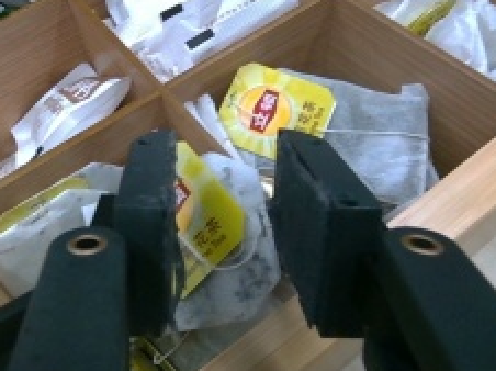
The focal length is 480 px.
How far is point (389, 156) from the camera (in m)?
0.137
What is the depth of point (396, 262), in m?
0.063
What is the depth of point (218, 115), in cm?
14.3
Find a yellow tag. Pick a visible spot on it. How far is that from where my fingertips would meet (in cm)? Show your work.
Where the fingertips would meet: at (221, 163), depth: about 11.2 cm
Yellow tag: at (273, 99), depth: about 14.7 cm
Forward = object depth - fingertip depth = 14.7 - 11.2 = 3.5 cm
Right of the fingertips: about 1.9 cm
Down from the fingertips: about -1.8 cm
Total distance = sqrt(forward^2 + right^2 + down^2) = sqrt(3.5^2 + 1.9^2 + (-1.8)^2) = 4.4 cm
